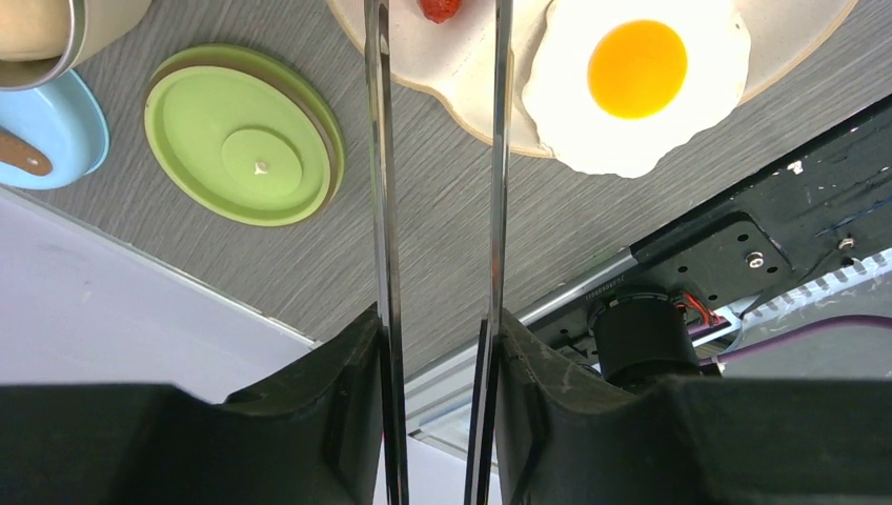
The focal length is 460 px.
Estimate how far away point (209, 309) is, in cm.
44.8
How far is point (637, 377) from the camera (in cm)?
28.3
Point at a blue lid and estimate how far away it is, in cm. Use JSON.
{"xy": [47, 126], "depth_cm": 24.8}
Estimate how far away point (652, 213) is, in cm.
28.5
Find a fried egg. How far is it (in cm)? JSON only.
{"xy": [635, 74], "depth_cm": 19.1}
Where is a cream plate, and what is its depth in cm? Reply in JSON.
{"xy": [463, 89], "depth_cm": 20.4}
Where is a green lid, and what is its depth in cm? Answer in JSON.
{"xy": [243, 133], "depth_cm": 25.4}
